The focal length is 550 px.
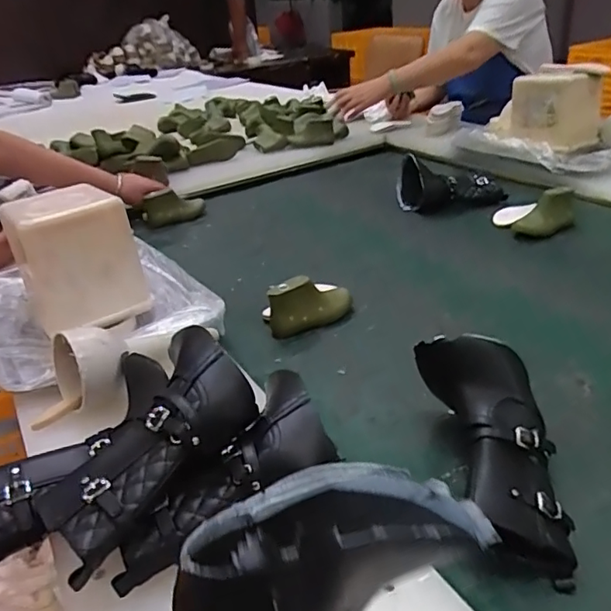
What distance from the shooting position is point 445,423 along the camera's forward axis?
635 mm

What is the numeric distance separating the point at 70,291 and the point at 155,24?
7.575 ft

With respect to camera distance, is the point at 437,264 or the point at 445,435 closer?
the point at 445,435

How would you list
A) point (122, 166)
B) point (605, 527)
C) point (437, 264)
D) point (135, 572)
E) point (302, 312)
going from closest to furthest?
point (135, 572)
point (605, 527)
point (302, 312)
point (437, 264)
point (122, 166)

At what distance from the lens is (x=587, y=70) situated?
1.214m

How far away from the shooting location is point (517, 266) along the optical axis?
3.120ft

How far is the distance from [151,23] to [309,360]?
238.2 centimetres

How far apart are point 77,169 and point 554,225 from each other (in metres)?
0.916

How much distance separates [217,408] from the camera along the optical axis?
18.53 inches

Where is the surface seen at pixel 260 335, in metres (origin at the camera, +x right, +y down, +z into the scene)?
(-0.065, 0.043, 0.789)

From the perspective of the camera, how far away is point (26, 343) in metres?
0.699

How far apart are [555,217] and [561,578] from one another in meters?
0.761

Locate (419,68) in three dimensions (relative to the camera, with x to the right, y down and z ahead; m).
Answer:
(0.296, -0.616, 1.430)

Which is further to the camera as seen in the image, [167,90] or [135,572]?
[167,90]

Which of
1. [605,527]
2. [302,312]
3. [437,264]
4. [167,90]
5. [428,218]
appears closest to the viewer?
[605,527]

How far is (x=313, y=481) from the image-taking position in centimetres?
30.0

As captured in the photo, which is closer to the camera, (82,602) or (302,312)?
(82,602)

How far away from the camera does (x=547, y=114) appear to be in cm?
123.5

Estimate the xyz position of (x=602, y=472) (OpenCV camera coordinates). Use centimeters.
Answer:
(29.4, 16.6, 54.6)

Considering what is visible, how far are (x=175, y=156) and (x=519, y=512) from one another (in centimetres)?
119.1

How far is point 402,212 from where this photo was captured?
3.842 ft

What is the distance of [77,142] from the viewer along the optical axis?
53.65 inches

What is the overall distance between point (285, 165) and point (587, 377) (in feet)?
3.278
